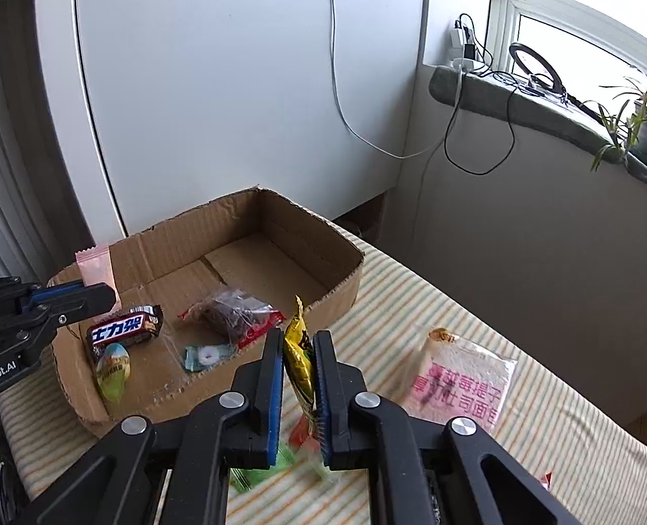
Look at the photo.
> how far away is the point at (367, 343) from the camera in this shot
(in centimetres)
Roughly 28 cm
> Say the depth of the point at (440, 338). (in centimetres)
Roughly 24 cm
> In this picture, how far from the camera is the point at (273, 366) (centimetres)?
Roughly 9 cm
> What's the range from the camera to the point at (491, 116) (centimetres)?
Roughly 51 cm
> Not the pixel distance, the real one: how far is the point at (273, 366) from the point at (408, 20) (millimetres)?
Roughly 657 mm
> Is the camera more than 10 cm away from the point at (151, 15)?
Yes
